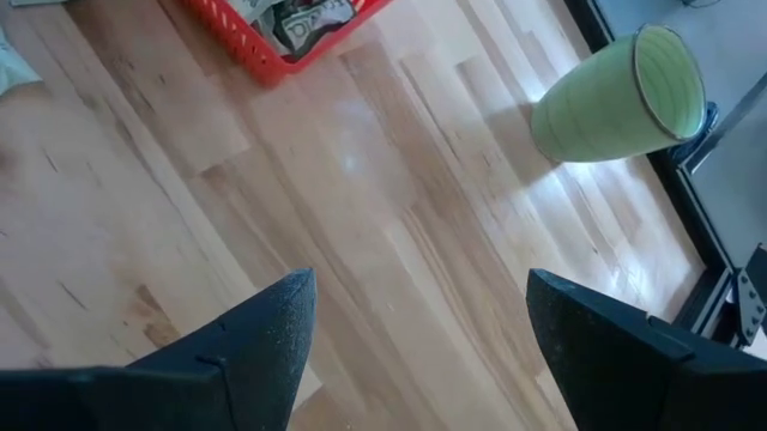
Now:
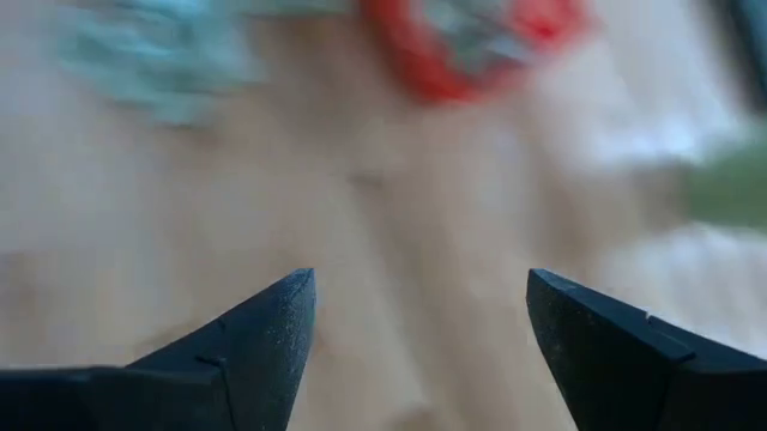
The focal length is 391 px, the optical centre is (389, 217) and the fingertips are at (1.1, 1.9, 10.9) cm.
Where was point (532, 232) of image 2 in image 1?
[402, 195]
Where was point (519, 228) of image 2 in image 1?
[388, 193]
